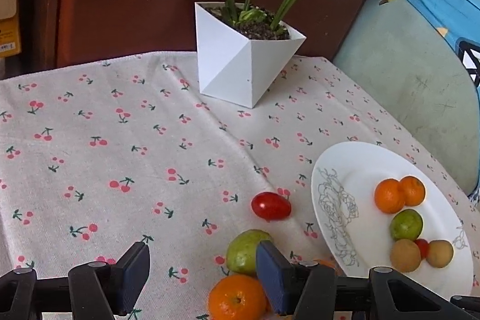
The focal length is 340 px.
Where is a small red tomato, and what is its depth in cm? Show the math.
Pixel: (268, 205)
Opposite edges: (251, 206), (291, 206)
Apparent size = 291 - 251 = 40 px
Actual size ~ 3.0 cm
Depth = focal length * actual size / apparent size = 340 * 3.0 / 40 = 25.5 cm
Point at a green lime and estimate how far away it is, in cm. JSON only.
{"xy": [407, 225], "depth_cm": 25.2}
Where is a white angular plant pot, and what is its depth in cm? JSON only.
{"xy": [238, 69], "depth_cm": 30.3}
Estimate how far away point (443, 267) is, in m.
0.257
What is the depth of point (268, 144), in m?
0.311
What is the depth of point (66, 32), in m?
0.281
